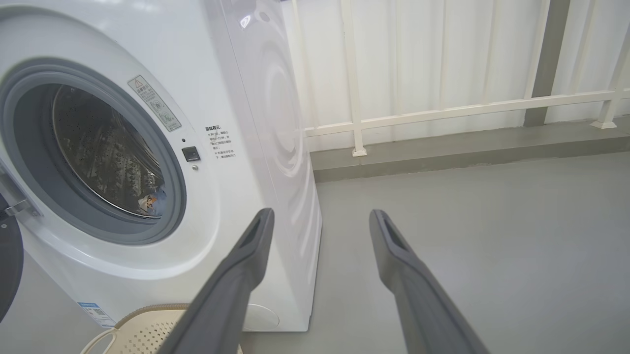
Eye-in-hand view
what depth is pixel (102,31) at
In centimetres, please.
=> About 27.7 centimetres.
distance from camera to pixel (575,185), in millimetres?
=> Roughly 862 millimetres.
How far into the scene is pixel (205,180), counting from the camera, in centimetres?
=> It's 39.0 centimetres away.
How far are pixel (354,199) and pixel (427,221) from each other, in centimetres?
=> Somewhere around 31.7 centimetres.
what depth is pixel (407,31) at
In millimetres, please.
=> Estimated at 1058 millimetres.
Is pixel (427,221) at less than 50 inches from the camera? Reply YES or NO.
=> YES
